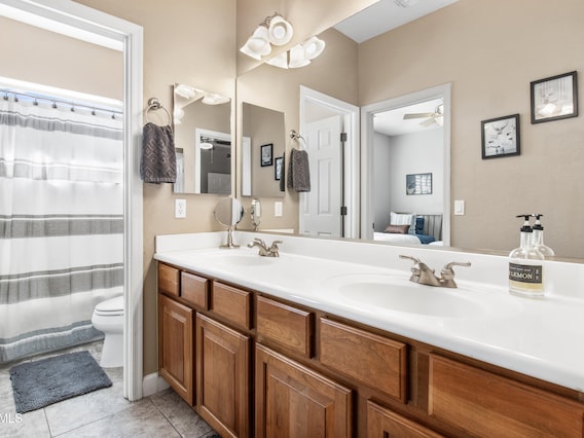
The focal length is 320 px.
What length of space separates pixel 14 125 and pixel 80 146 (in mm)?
423

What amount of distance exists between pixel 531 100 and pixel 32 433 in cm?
247

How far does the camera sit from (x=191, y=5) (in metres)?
2.00

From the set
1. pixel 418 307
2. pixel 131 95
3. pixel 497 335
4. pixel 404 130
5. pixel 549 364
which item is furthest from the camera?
pixel 131 95

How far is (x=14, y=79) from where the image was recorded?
90.5 inches

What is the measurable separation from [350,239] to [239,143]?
3.71ft

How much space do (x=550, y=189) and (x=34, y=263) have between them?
3035mm

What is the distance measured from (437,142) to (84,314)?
110 inches

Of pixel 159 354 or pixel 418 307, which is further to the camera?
pixel 159 354

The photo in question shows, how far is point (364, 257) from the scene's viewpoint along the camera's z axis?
1470mm

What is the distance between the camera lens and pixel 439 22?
1284 mm

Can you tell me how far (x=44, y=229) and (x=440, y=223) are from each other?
269 centimetres

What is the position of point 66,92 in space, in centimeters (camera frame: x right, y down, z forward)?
(-182, -102, 253)

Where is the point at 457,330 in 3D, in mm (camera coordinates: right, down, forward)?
(336, 228, 677)

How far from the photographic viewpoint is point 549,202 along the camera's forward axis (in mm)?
1025

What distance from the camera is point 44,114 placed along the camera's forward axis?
2.37m

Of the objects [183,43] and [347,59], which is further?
[183,43]

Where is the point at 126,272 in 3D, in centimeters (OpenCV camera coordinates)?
(-93, 30, 178)

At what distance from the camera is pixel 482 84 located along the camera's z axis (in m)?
1.16

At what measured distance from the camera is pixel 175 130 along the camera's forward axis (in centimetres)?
192

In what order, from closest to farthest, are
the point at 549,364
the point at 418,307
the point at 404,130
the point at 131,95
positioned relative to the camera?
the point at 549,364 < the point at 418,307 < the point at 404,130 < the point at 131,95

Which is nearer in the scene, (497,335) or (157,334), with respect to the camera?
(497,335)

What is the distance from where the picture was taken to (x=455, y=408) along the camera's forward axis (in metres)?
0.66
